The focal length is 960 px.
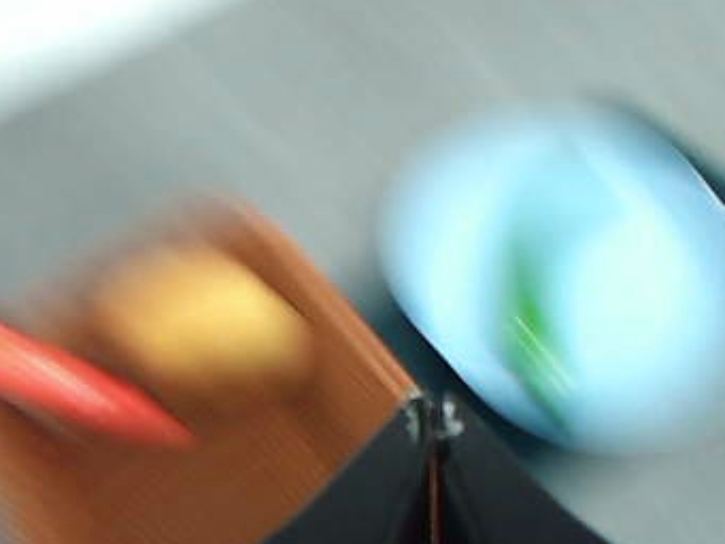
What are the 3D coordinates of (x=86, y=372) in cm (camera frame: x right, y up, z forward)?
(-14.7, -5.4, 53.3)

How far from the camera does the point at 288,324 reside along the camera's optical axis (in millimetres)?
542

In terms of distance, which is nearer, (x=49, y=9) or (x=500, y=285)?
(x=500, y=285)

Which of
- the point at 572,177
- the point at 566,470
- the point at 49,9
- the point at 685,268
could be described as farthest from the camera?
the point at 49,9

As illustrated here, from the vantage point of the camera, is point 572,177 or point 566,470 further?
point 572,177

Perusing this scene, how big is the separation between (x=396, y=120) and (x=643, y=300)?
24.3 centimetres

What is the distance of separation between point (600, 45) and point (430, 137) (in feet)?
0.530

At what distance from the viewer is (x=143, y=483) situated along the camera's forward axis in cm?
54.8

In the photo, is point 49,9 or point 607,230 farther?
point 49,9

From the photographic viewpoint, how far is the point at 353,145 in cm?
71.5

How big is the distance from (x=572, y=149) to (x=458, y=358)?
0.195 metres

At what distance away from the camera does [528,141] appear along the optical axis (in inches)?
27.27

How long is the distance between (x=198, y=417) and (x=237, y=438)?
0.083 ft

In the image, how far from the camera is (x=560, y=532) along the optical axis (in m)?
0.092

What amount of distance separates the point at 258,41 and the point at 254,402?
0.369 m

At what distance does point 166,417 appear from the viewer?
0.548 metres

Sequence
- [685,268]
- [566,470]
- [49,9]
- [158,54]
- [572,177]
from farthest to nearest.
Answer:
[158,54]
[49,9]
[572,177]
[685,268]
[566,470]

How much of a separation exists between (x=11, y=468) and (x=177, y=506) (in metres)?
0.087

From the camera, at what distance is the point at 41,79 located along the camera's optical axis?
78.0cm

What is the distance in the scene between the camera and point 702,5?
2.487 ft

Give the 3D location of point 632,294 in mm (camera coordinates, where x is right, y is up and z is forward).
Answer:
(167, -14, 590)

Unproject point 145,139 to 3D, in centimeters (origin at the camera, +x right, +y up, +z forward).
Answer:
(-16.5, 10.2, 74.9)

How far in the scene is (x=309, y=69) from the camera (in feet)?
2.541
